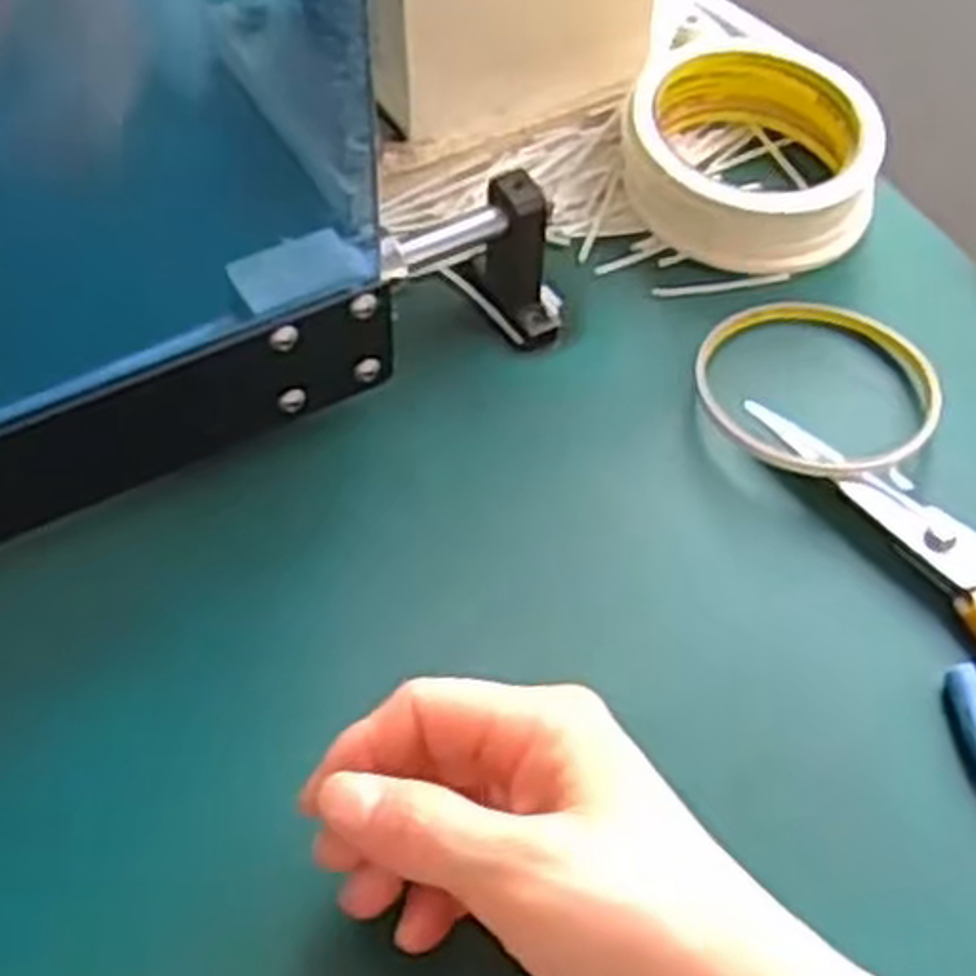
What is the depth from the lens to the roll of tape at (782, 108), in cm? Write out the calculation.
Edges: (620, 153), (885, 153)
Real span across the view ≈ 10.0 cm
Apparent span = 885 − 620 = 265 px
Focal length ≈ 1370 px
Distance from the camera = focal length × real span / apparent span = 1370 × 10.0 / 265 = 51.7 cm
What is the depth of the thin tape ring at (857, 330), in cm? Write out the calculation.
Edges: (695, 390), (942, 390)
Real span across the view ≈ 8.4 cm
Apparent span = 942 − 695 = 247 px
Distance from the camera = focal length × real span / apparent span = 1370 × 8.4 / 247 = 46.6 cm
